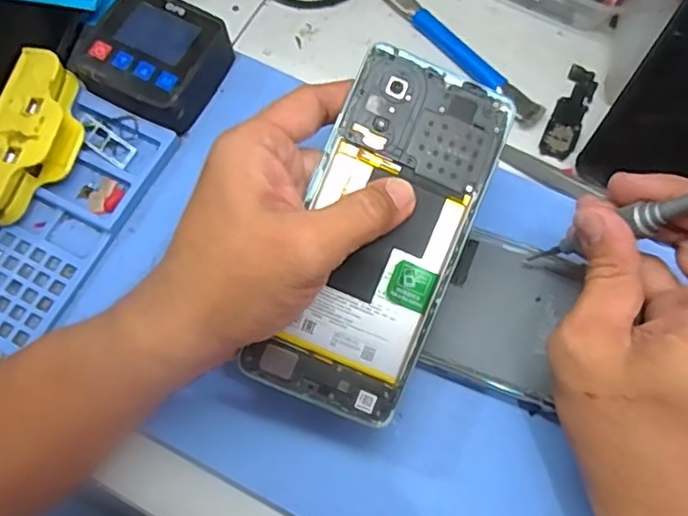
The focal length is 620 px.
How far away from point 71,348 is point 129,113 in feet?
0.513

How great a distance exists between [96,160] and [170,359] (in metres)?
0.164

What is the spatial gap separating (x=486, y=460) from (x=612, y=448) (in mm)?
81

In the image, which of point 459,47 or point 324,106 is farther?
point 459,47

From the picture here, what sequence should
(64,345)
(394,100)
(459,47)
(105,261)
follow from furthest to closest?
1. (459,47)
2. (105,261)
3. (394,100)
4. (64,345)

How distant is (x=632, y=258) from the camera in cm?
25.8

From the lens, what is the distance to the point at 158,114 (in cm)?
34.9

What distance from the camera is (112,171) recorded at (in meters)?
0.359

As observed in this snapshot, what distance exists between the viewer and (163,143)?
0.357 meters

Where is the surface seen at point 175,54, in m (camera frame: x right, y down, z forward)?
(-0.097, -0.117, 0.355)

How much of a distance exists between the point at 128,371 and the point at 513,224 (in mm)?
218

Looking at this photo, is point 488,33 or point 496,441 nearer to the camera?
point 496,441

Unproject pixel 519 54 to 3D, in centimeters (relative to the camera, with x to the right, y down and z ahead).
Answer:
(11.4, -13.2, 40.1)

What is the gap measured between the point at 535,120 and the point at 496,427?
0.186 metres

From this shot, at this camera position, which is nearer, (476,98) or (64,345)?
(64,345)

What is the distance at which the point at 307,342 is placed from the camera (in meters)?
0.279

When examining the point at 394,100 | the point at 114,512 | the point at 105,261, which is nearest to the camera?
the point at 394,100

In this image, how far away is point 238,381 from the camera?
1.048ft

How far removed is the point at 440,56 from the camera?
397 millimetres

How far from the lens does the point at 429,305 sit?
11.19 inches

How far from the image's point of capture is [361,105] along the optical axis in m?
0.286

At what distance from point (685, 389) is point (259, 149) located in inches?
7.17

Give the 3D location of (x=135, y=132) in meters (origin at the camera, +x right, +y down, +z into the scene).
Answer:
(-0.122, -0.073, 0.361)
